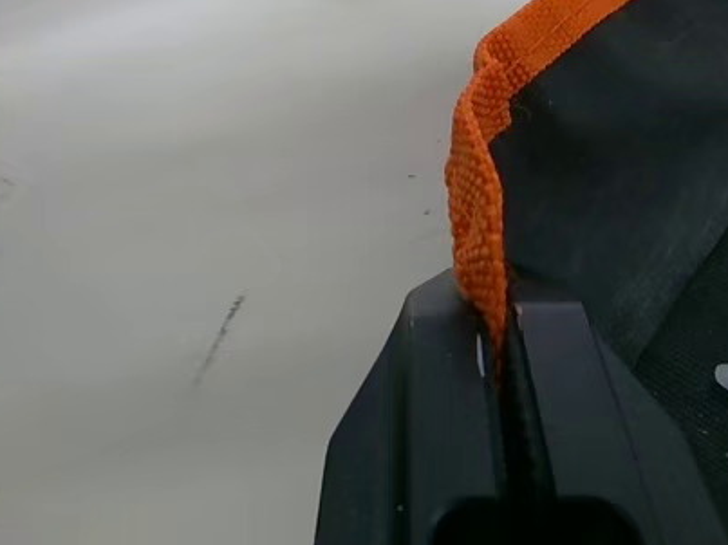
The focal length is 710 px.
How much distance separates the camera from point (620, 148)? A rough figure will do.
Close to 0.12 metres.
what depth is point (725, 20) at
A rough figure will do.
Around 0.14 metres.
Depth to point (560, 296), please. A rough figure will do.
Depth: 0.08 metres.
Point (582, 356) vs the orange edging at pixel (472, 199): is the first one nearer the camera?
Yes.
